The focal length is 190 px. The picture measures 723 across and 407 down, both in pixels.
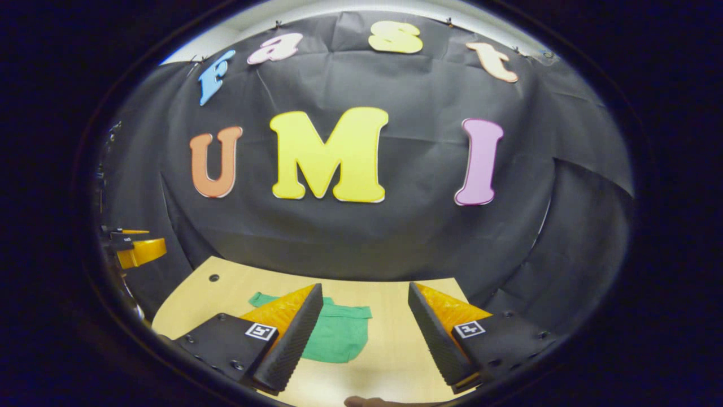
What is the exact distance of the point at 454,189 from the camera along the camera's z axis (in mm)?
485

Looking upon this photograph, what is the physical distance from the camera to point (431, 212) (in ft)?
1.686

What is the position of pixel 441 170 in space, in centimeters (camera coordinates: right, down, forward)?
(22.8, -12.5, 47.8)

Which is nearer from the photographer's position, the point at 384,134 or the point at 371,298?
the point at 384,134

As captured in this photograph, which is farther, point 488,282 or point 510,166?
point 488,282

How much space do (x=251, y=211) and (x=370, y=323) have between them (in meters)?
0.570

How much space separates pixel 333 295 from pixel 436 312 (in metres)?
0.553

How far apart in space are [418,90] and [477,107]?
0.212 metres

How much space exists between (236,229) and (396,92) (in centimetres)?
78.7

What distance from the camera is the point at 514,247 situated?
0.527 metres

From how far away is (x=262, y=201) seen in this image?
0.542 meters

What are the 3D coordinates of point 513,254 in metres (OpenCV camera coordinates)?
(0.631, 0.219, 0.538)

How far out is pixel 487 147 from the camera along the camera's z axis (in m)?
0.437

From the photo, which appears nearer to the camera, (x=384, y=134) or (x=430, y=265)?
(x=384, y=134)

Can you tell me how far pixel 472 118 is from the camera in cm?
42.9

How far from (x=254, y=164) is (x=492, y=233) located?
874 mm

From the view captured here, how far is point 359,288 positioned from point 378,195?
38.0cm

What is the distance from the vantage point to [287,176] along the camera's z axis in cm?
52.2

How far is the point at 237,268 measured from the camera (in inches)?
24.08

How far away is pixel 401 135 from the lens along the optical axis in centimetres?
47.6

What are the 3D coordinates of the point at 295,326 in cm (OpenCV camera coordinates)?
(-3.8, 7.5, 7.6)
